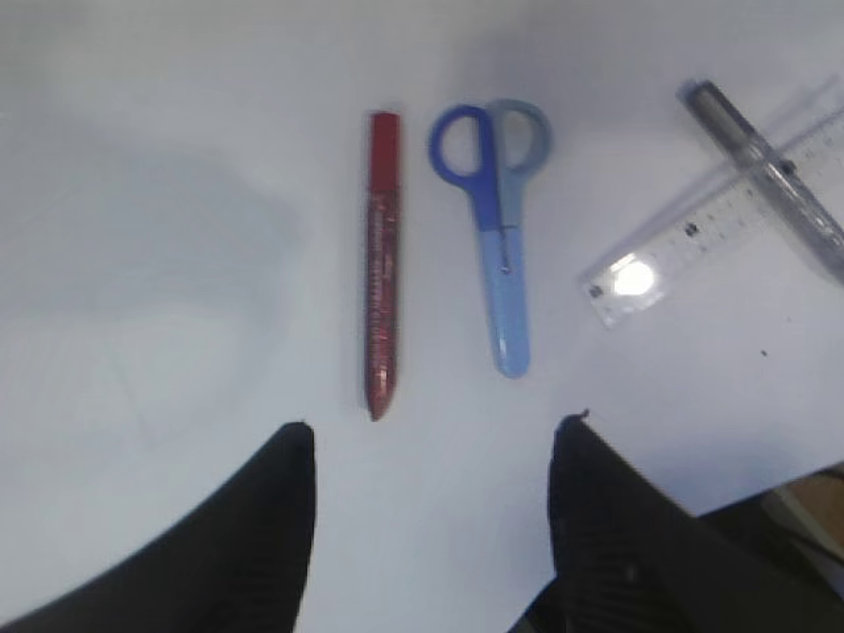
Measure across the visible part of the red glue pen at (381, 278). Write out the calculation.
Real span ≈ 12.9 cm
Edges: (379, 418), (385, 112)
Span in pixels = √((385 - 379)² + (418 - 112)²) = 306 px
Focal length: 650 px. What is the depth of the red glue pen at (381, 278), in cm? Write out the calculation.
Depth = focal length × real span / span in pixels = 650 × 12.9 / 306 = 27.4 cm
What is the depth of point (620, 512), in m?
0.086
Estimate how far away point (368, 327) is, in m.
0.277
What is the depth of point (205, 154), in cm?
27.0
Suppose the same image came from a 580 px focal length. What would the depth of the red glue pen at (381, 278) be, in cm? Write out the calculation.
Depth = focal length × real span / span in pixels = 580 × 12.9 / 306 = 24.5 cm
